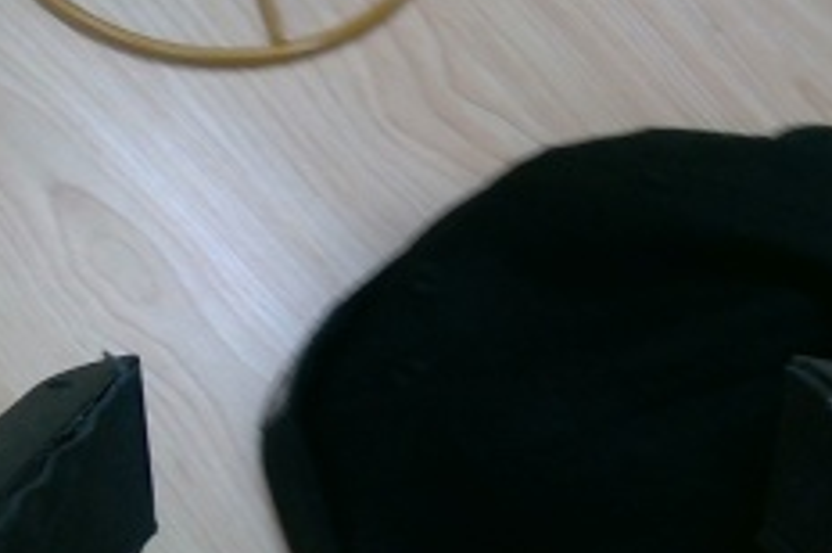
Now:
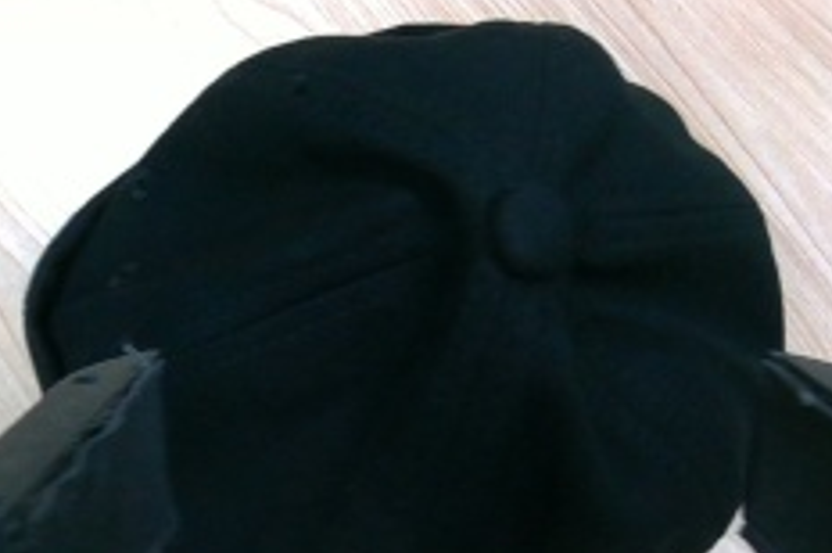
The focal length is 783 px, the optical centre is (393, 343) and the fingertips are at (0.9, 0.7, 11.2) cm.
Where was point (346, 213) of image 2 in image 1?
[719, 313]
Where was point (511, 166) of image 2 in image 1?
out of view
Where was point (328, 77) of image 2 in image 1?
[682, 175]
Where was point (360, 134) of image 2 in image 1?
[740, 230]
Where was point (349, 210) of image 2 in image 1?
[724, 310]
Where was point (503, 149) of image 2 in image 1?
out of view
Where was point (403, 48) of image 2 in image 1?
[757, 144]
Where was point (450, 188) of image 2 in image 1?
out of view
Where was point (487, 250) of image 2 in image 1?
out of view
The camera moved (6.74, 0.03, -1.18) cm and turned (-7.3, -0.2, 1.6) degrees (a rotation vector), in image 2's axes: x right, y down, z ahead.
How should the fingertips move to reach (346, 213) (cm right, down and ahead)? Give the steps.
Same point in image 1: (719, 313)
Lens distortion: small
Without the rotation = (719, 313) rotated by (7.3, 0.2, -1.6) degrees = (724, 203)
Disparity in x = 724 - 346 = 378 px
Pixels from centre = 724 - 393 = 331 px
Depth = (focal length · move right - pixels from centre · move ahead) / disparity = (783 · 6.74 - 331 · (-1.18)) / 378 = (5277.42 - (-390.58)) / 378 = 5668 / 378 = 15.0 cm
Right of the camera = (x - centre x) · depth / focal length = (346 - 393) · 15.0 / 783 = -0.9 cm
Down from the camera = (y - centre y) · depth / focal length = (213 - 343) · 15.0 / 783 = -2.5 cm
From the fingertips = (right, down, depth) - fingertips = (-0.9, -2.5, 15.0) - (0.9, 0.7, 11.2) = (-1.8, -3.2, 3.8) cm
If I closed now, would that point be between the fingertips? no
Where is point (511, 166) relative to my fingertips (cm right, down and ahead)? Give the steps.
Same point in image 1: out of view, so can't triangulate
Depth ≈ 13.6 cm
Right of the camera = (x - centre x) · depth / focal length = (511 - 393) · 13.6 / 783 = 2.0 cm
Down from the camera = (y - centre y) · depth / focal length = (166 - 343) · 13.6 / 783 = -3.1 cm
From the fingertips = (right, down, depth) - fingertips = (2.0, -3.1, 13.6) - (0.9, 0.7, 11.2) = (1.1, -3.8, 2.4) cm
If I closed now, would that point be between the fingertips? no
